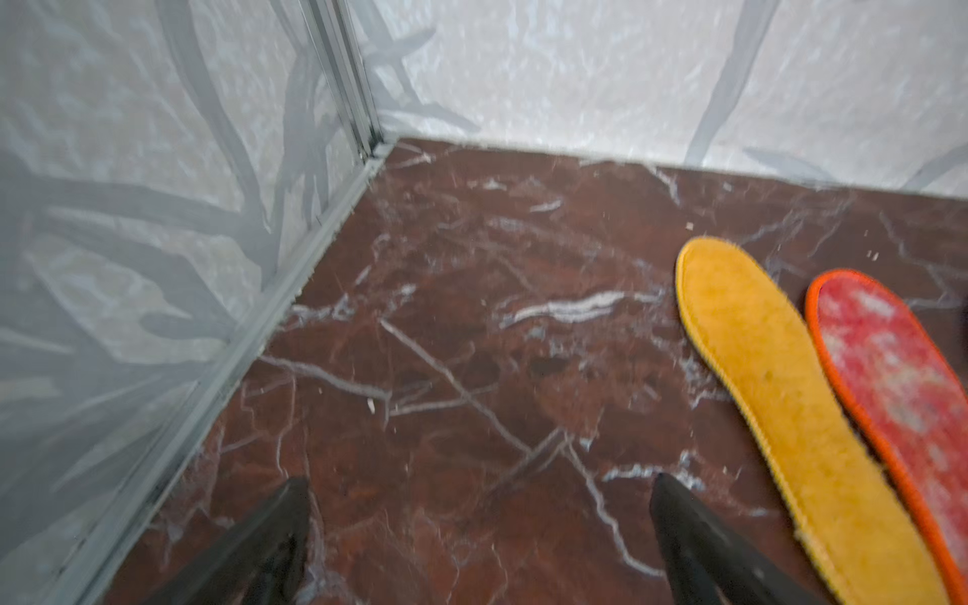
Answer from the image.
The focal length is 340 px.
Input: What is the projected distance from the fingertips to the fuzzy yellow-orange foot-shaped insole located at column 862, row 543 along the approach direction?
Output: 3.6 centimetres from the fingertips.
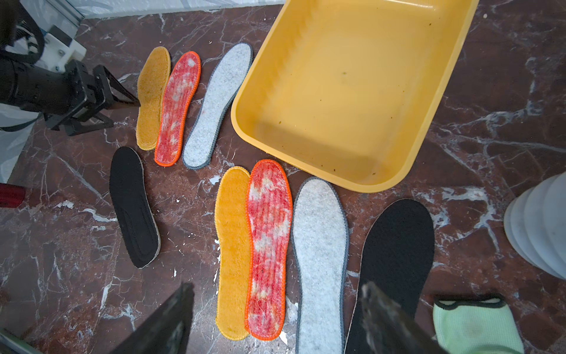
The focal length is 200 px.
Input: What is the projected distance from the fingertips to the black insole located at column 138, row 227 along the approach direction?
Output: 21.7 centimetres from the fingertips.
